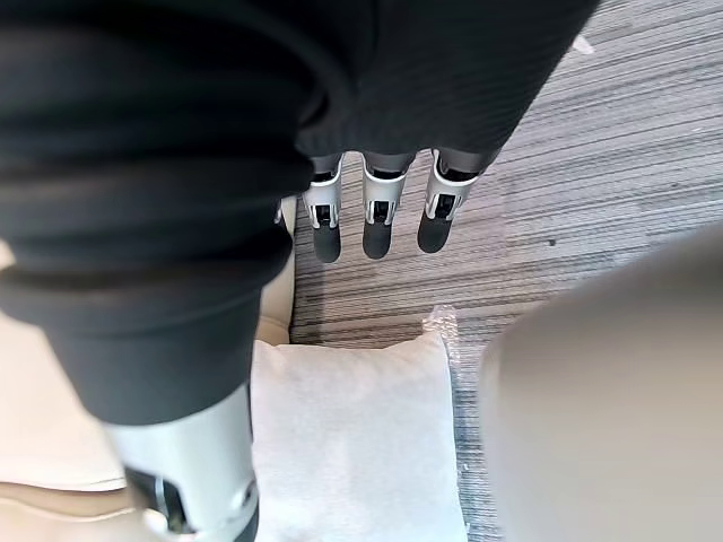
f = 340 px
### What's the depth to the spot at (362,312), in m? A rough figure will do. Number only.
0.62

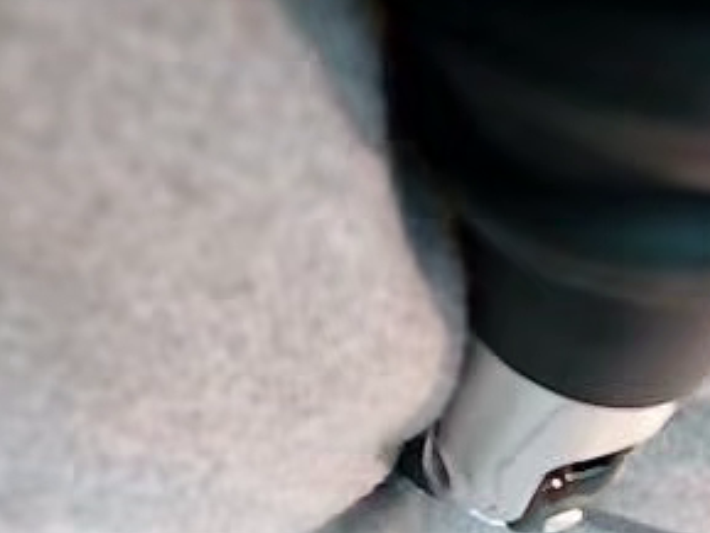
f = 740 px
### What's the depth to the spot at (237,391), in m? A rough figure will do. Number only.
0.08

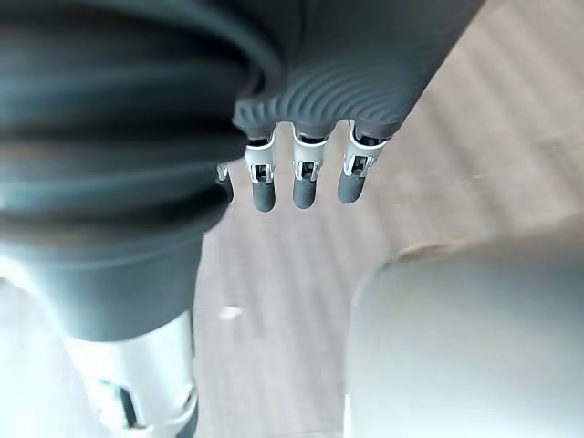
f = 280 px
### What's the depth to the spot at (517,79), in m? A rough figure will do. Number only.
0.56

